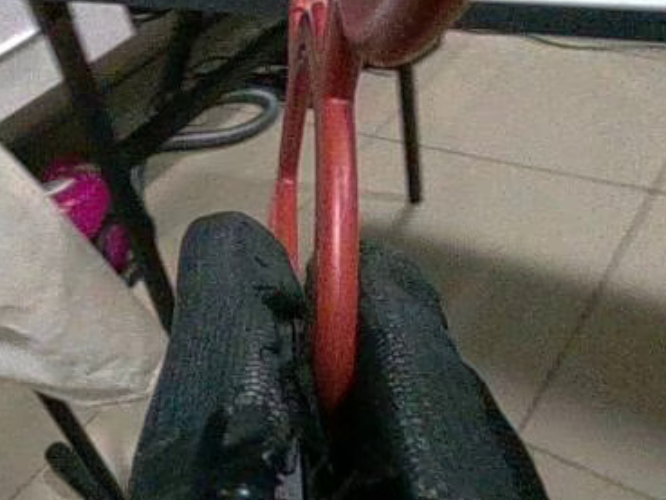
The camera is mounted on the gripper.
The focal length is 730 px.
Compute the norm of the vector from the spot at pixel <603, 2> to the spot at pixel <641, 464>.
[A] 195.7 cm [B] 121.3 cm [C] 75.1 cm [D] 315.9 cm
[C]

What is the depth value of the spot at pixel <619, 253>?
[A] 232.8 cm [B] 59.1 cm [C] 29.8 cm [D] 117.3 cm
[D]

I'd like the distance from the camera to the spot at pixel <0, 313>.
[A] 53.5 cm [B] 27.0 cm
[A]

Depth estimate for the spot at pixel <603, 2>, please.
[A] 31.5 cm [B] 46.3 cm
[A]

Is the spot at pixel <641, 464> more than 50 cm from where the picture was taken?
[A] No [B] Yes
[B]

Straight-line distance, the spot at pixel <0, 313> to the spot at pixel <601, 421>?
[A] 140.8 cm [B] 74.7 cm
[B]

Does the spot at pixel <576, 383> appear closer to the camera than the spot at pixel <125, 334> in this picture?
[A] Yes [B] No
[B]

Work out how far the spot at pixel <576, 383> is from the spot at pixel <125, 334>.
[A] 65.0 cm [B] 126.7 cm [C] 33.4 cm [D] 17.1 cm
[A]

